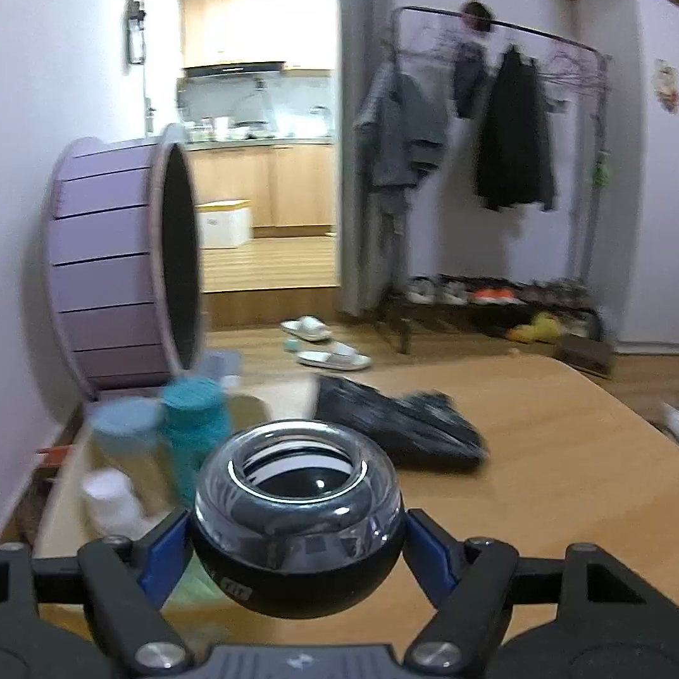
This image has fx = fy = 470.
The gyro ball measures 6.0 centimeters across.
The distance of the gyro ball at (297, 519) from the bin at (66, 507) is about 20.5 centimeters.
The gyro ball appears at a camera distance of 11.8 centimeters.
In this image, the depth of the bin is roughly 26.2 centimeters.
